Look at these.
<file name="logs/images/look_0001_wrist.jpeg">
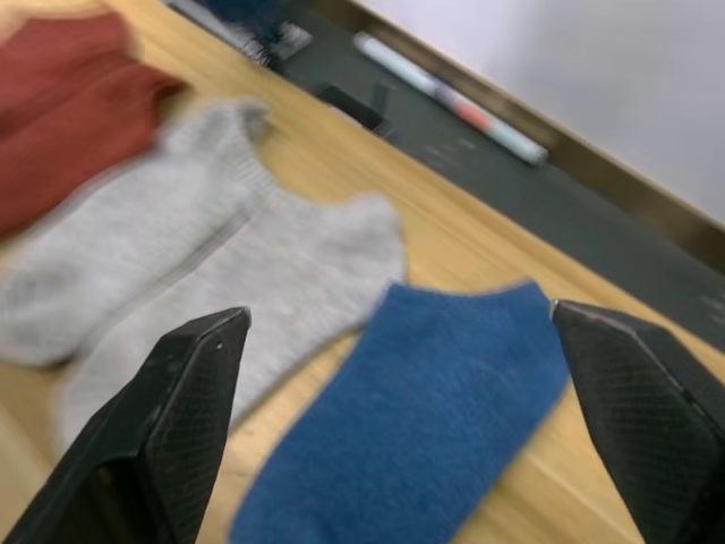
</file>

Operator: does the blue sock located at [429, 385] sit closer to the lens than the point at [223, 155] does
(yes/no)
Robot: Yes
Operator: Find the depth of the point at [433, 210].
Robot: 10.3 inches
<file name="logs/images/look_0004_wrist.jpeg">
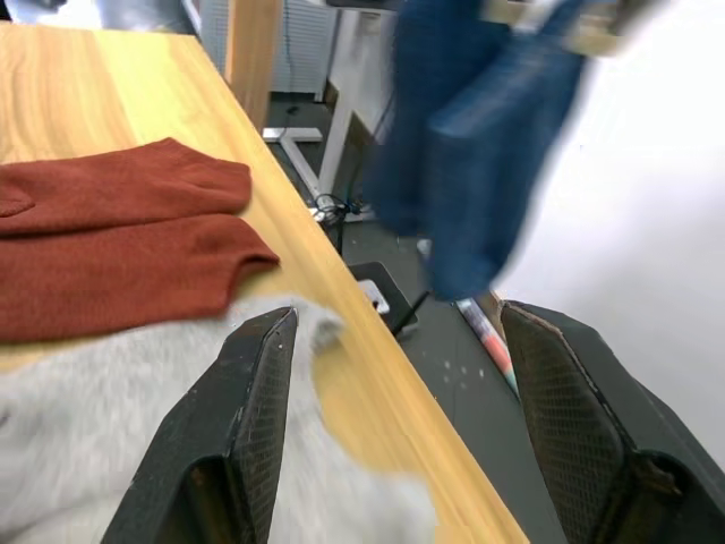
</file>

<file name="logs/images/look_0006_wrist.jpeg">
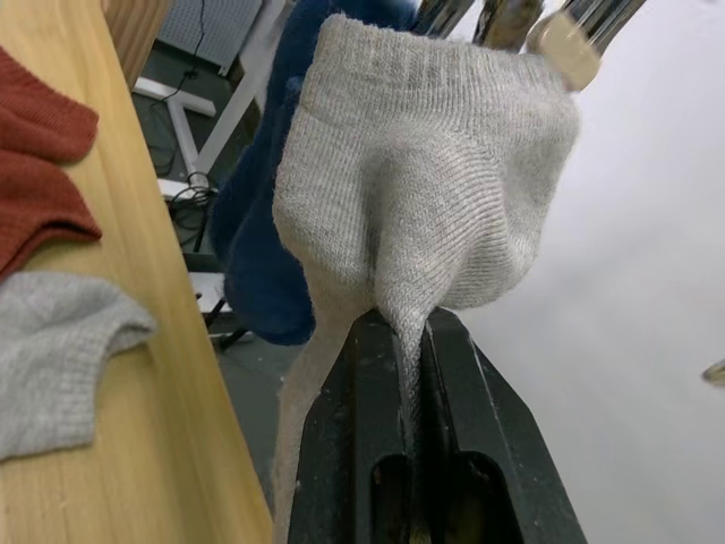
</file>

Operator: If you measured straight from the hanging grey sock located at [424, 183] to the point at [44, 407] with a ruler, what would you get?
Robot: 7.3 inches
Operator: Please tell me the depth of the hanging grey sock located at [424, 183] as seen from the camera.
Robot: 3.5 inches
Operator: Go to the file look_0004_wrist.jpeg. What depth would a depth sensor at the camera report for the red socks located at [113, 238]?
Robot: 10.8 inches
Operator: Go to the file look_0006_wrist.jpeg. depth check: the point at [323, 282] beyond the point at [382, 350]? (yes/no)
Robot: Yes
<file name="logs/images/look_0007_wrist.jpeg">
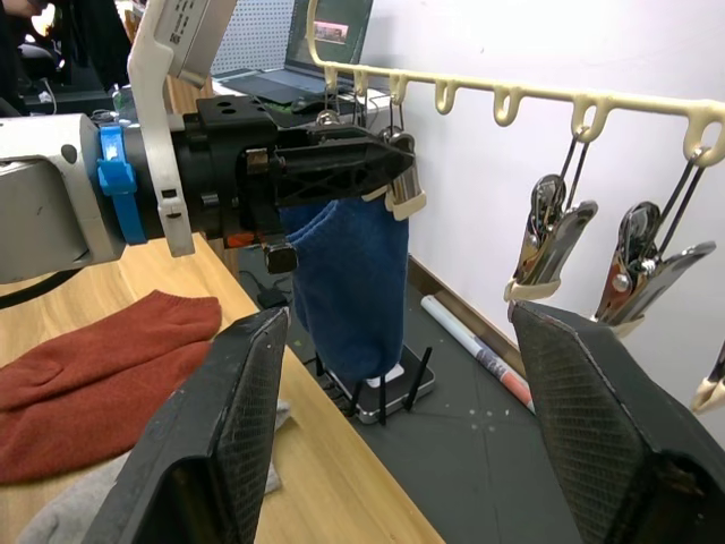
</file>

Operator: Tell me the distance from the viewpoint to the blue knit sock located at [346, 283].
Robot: 12.2 inches
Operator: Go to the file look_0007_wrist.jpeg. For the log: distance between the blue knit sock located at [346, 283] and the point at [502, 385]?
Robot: 37.3 inches
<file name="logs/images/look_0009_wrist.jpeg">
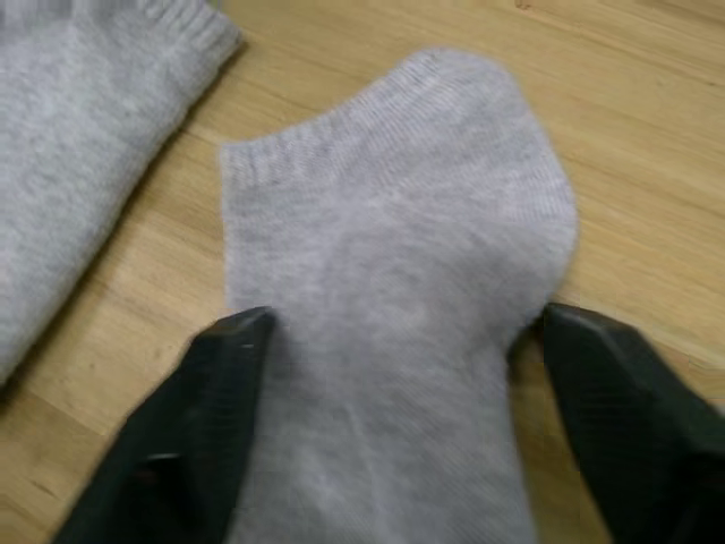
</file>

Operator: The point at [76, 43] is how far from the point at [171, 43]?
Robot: 1.1 inches
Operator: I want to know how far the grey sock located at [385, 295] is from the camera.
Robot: 3.7 inches
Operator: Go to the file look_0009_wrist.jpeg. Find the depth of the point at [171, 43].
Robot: 5.1 inches
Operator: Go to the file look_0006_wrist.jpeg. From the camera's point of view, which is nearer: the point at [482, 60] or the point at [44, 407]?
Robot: The point at [482, 60]
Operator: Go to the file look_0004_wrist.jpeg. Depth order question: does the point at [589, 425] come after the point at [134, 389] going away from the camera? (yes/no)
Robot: No
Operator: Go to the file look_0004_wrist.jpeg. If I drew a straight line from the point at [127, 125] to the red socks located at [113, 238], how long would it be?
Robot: 6.0 inches
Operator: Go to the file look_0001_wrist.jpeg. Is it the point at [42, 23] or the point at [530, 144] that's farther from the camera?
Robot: The point at [530, 144]
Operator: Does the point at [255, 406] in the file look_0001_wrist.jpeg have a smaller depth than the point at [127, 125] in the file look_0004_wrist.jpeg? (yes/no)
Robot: Yes
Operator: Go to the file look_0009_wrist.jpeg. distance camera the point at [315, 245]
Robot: 4.3 inches
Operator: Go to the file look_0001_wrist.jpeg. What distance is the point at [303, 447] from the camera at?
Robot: 7.5 inches
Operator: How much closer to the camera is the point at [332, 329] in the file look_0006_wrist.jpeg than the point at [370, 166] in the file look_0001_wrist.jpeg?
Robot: 6.7 inches
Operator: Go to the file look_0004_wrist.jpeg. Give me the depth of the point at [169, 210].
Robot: 12.2 inches
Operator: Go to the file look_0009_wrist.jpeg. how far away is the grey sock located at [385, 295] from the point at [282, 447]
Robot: 1.5 inches
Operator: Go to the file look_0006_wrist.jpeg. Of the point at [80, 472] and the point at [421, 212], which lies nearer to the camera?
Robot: The point at [421, 212]
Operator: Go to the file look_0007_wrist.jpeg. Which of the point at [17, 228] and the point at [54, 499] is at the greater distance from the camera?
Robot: The point at [54, 499]
